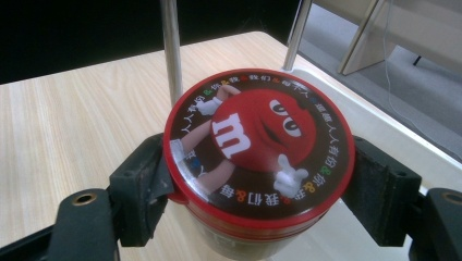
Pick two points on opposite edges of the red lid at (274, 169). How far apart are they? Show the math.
True size ~ 6.3 cm
Opposite edges: (193, 88), (321, 216)
Apparent size = sqrt((321 - 193)**2 + (216 - 88)**2) = 181 px
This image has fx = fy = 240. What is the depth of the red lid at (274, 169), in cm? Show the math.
Distance from the camera = focal length * true size / apparent size = 240 * 6.3 / 181 = 8.4 cm
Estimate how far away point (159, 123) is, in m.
0.330
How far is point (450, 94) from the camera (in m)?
1.667
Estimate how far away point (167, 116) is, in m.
0.340
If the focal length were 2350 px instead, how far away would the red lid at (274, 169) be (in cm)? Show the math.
Distance from the camera = focal length * true size / apparent size = 2350 * 6.3 / 181 = 81.8 cm
